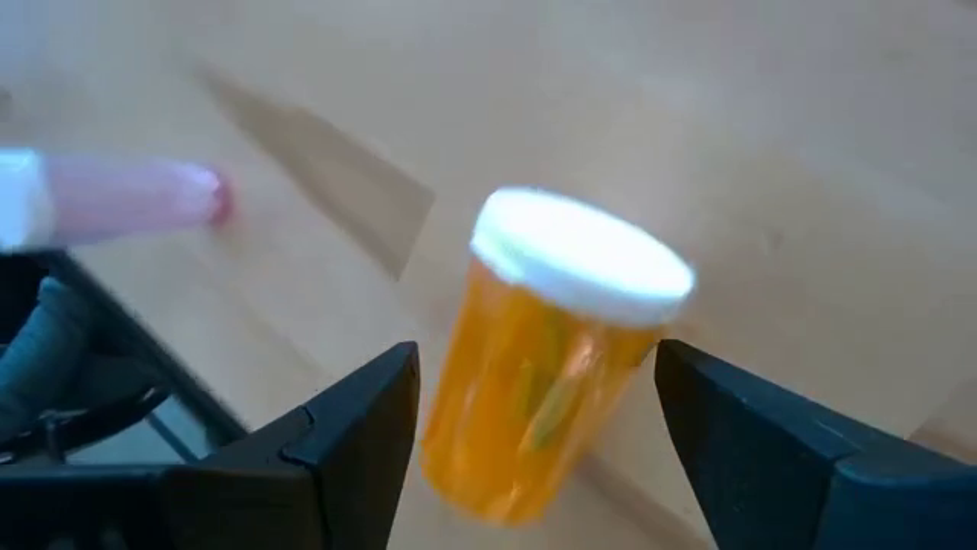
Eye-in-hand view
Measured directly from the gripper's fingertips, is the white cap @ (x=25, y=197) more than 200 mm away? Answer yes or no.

No

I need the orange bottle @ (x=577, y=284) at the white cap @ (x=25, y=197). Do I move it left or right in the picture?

Left

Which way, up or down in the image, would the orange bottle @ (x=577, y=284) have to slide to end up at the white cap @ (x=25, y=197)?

Up

